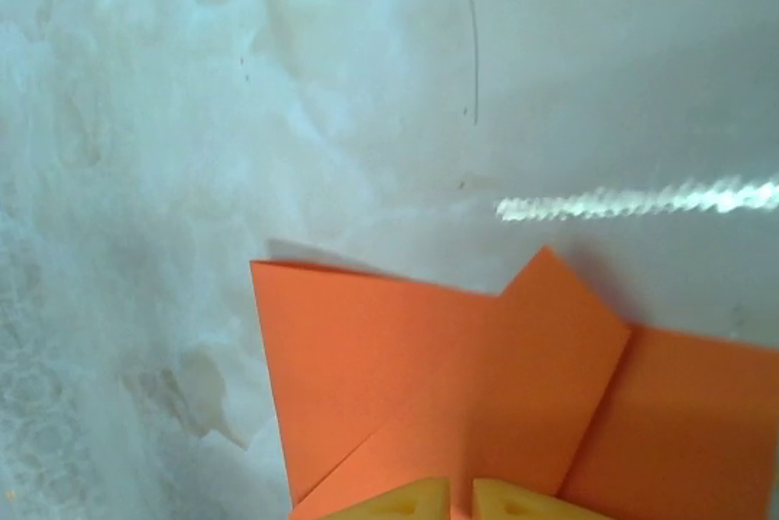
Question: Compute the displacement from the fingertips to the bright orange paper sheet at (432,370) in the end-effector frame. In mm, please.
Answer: It's 5 mm to the left, 20 mm up and 9 mm forward.

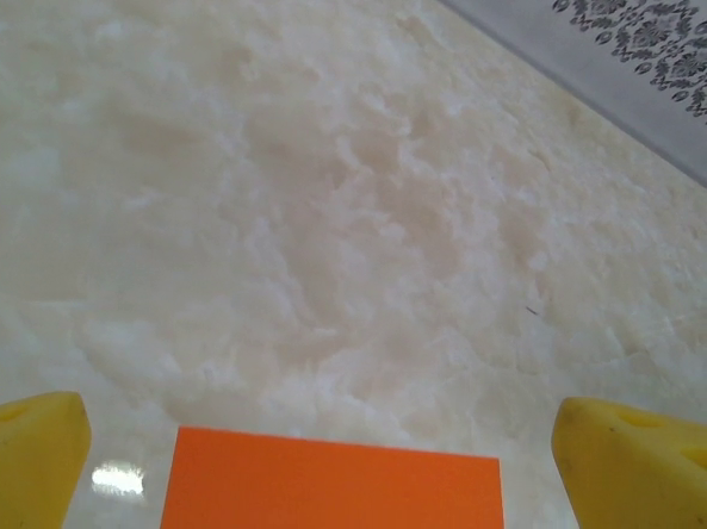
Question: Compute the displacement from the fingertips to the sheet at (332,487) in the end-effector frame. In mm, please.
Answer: It's 5 mm to the right, 132 mm down and 83 mm forward.

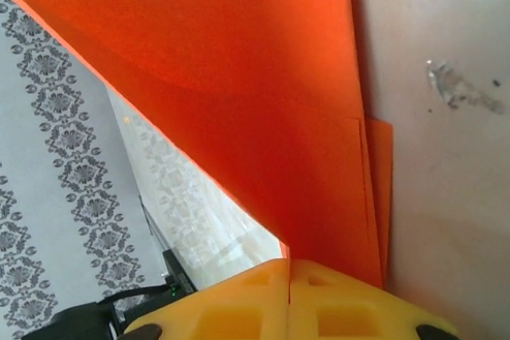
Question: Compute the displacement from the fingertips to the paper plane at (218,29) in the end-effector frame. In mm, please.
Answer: It's 15 mm to the left, 54 mm up and 13 mm forward.

